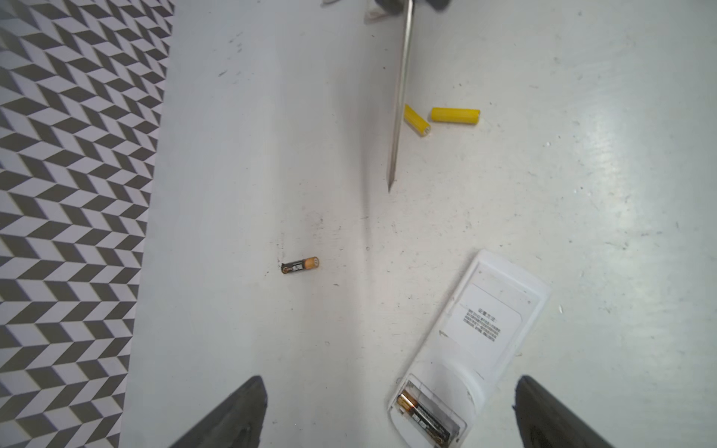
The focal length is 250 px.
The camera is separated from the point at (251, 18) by 0.396 meters.
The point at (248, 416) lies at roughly 0.082 meters from the camera.
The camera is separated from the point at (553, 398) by 0.076 meters.
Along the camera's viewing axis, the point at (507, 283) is 0.182 meters out.
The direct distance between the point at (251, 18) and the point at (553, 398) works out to 0.557 meters.
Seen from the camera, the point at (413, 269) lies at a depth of 0.220 meters.
